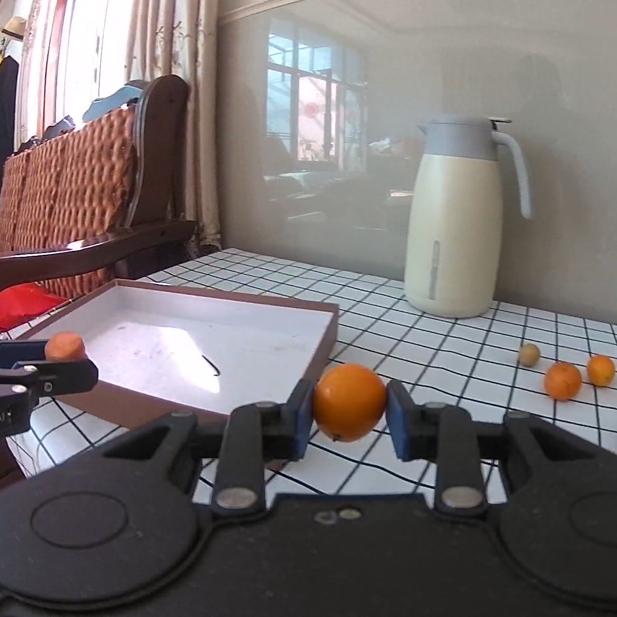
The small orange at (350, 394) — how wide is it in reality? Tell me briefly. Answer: The small orange at (350, 394) is approximately 2.3 centimetres in width.
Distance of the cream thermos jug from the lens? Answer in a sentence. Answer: The camera depth at the cream thermos jug is 46.4 centimetres.
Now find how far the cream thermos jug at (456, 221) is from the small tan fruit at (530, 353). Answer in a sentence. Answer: distance from the small tan fruit at (530, 353) to the cream thermos jug at (456, 221) is roughly 18.7 centimetres
